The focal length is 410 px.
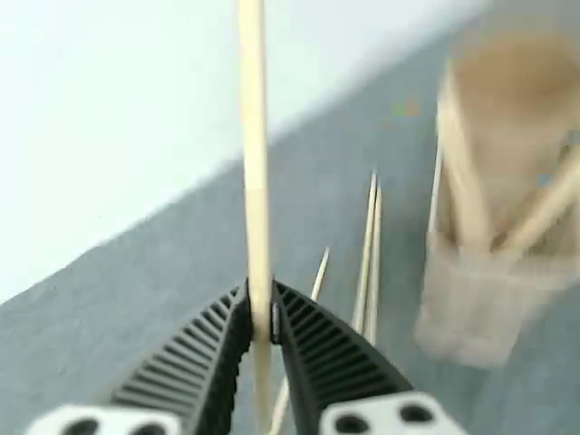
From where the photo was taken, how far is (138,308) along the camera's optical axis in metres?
0.430

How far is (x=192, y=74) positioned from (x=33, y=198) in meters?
0.207

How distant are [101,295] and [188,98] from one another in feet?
0.768

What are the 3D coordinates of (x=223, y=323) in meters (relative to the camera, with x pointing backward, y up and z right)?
(-0.101, -0.026, -0.016)

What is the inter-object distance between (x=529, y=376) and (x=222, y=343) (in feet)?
1.025

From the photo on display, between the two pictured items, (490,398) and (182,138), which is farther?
(182,138)

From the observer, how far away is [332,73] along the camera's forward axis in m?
0.499

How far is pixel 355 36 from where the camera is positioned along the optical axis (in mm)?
477

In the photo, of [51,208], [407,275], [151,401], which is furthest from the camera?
[51,208]

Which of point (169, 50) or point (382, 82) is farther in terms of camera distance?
point (382, 82)

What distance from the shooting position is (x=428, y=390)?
0.326 m

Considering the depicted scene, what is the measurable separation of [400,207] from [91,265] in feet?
1.156

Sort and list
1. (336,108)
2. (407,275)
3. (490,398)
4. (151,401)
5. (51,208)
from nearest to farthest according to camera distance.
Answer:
1. (151,401)
2. (490,398)
3. (407,275)
4. (51,208)
5. (336,108)

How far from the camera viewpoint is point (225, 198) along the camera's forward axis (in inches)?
18.85

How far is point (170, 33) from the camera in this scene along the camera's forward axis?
0.381 m

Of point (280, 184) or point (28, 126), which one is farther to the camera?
point (280, 184)

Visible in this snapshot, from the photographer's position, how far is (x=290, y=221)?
43.8 cm

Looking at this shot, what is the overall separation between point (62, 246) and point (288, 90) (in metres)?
0.323

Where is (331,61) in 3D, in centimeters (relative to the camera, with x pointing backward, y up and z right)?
(-48.4, 18.5, 5.0)

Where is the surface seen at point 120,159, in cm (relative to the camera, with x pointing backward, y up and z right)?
(-44.3, 6.3, -18.2)

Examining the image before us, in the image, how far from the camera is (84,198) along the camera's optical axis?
17.86 inches

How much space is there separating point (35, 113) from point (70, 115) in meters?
0.028

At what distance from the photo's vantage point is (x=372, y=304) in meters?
0.372
